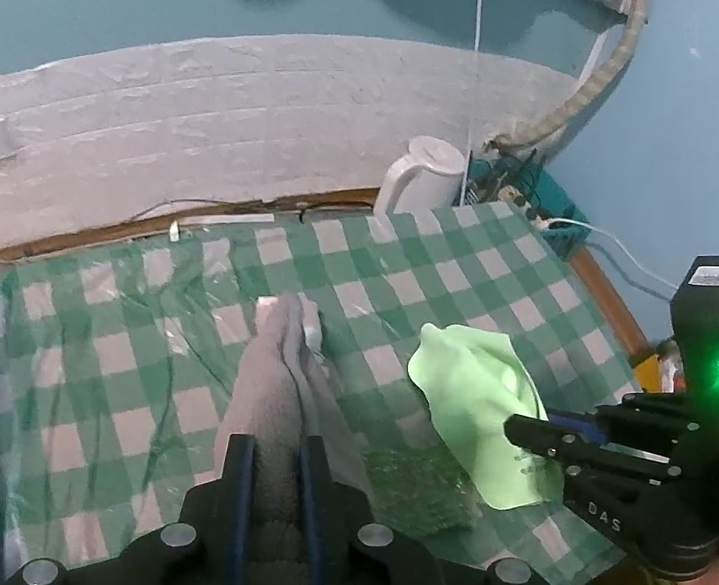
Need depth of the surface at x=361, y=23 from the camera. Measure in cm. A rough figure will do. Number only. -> 72
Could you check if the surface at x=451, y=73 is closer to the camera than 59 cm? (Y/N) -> N.
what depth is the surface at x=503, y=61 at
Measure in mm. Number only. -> 898
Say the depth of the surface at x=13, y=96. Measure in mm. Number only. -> 527
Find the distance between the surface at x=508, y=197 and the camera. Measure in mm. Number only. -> 1099
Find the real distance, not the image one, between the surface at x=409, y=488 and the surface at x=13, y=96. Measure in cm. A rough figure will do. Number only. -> 79
